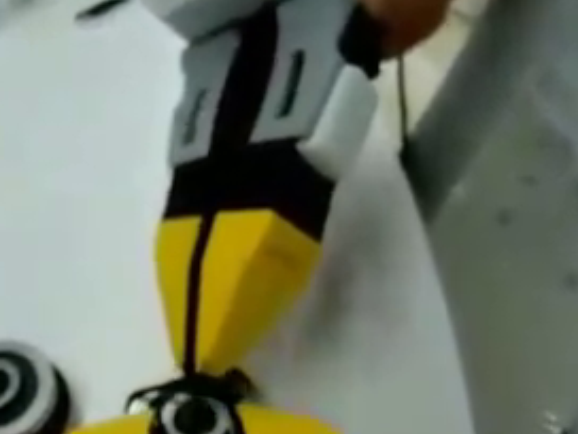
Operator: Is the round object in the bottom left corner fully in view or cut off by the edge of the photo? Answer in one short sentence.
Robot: It is cut off by the left edge of the photo.
Operator: How far from the camera would you say the point at (192, 415) is?
Robot: 0.12 meters or so.
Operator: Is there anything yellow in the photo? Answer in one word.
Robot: Yes
Operator: Looking at this photo, what's the depth of the point at (217, 247)?
Robot: It's about 0.13 meters away.
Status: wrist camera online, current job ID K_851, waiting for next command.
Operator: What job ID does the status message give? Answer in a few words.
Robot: K_851
Operator: Does the point at (222, 275) lie farther from the camera than the point at (175, 164)? (yes/no)
Robot: no
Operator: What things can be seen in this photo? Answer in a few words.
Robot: A yellow, black and grey device, a round black-and-white object, and a white surface
